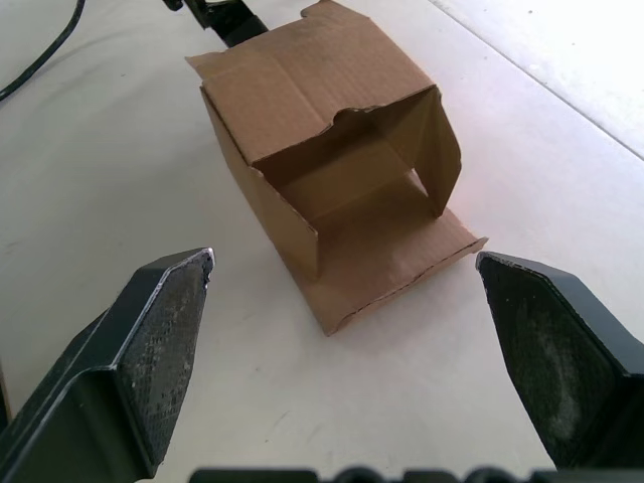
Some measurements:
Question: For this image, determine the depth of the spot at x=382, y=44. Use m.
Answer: 0.210m

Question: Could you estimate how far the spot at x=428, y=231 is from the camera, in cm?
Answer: 22.7cm

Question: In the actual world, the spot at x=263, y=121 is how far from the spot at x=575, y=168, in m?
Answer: 0.198m

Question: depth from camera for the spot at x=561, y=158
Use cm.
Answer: 25.2cm

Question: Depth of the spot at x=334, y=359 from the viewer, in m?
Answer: 0.196m

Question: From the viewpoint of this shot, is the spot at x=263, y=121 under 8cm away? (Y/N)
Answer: N

